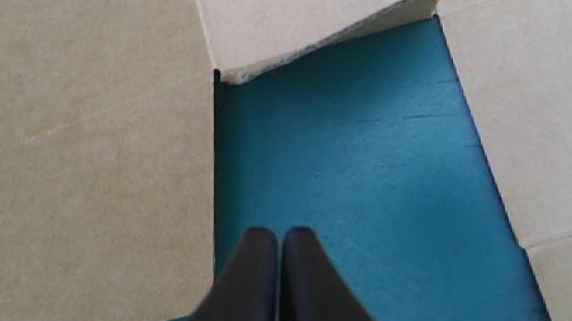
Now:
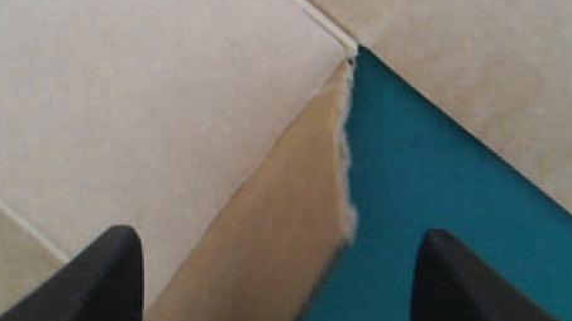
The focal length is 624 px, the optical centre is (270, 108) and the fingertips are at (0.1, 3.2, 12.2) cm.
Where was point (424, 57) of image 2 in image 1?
[465, 38]
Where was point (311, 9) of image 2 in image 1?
out of view
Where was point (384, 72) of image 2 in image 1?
[438, 33]
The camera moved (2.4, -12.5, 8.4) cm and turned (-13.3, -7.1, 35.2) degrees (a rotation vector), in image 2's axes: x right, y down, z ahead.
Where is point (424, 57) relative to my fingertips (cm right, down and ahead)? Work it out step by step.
In image 1: (465, 38)
Lens distortion: small
Corrected for the turn = (465, 38) rotated by (13.3, 7.1, -35.2) degrees = (434, -253)
Parallax in y = -253 - 57 = -310 px
Pixels from centre = -253 - 108 = -361 px
Depth = (focal length × move down - pixels from centre × move ahead) / parallax = (624 × (-12.5) - (-361) × 8.4) / (-310) = (-7800 - (-3032.4)) / (-310) = -4767.6 / (-310) = 15.4 cm
Right of the camera = (x - centre x) × depth / focal length = (424 - 270) × 15.4 / 624 = 3.8 cm
Down from the camera = (y - centre y) × depth / focal length = (57 - 108) × 15.4 / 624 = -1.3 cm
From the fingertips = (right, down, depth) - fingertips = (3.8, -1.3, 15.4) - (0.1, 3.2, 12.2) = (3.7, -4.5, 3.2) cm
Between the fingers? no
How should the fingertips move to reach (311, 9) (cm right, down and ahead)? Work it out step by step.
In image 1: out of view, so can't triangulate
Depth by eye ≈ 16.0 cm
Right of the camera = (x - centre x) × depth / focal length = (311 - 270) × 16.0 / 624 = 1.1 cm
Down from the camera = (y - centre y) × depth / focal length = (9 - 108) × 16.0 / 624 = -2.5 cm
From the fingertips = (right, down, depth) - fingertips = (1.1, -2.5, 16.0) - (0.1, 3.2, 12.2) = (1.0, -5.7, 3.8) cm
Between the fingers? no
